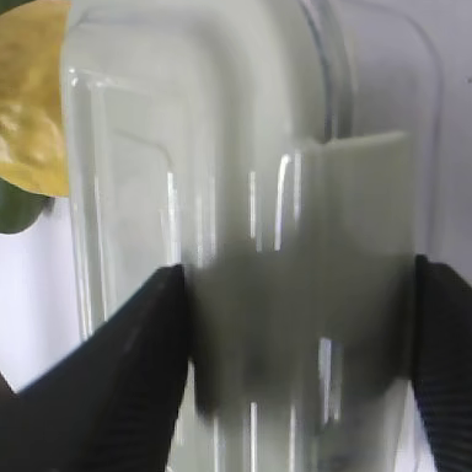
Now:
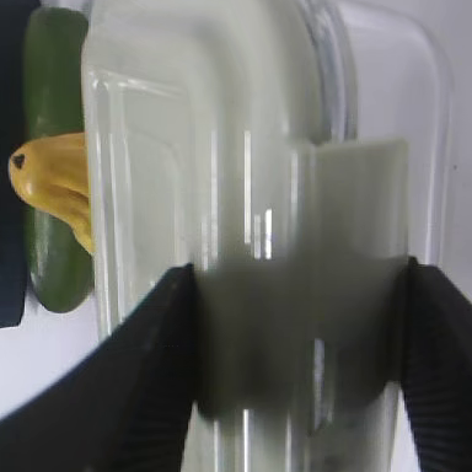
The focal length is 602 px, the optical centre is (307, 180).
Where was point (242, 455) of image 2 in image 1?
moved
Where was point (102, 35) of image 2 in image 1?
moved
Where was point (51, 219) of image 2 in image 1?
out of view
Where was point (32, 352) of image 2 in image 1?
out of view
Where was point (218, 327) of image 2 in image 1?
moved
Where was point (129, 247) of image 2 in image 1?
moved
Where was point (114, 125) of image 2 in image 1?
moved
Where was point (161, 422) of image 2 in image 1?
on the gripper
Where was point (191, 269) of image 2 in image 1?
on the gripper
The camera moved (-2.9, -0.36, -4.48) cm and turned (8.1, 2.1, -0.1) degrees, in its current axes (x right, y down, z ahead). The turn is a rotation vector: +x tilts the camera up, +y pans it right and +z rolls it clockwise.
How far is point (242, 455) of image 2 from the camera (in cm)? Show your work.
In image 1: it moved, so can't triangulate
Depth ~ 11.3 cm
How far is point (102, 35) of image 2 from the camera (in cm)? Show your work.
In image 1: it moved, so can't triangulate
Depth ~ 13.7 cm
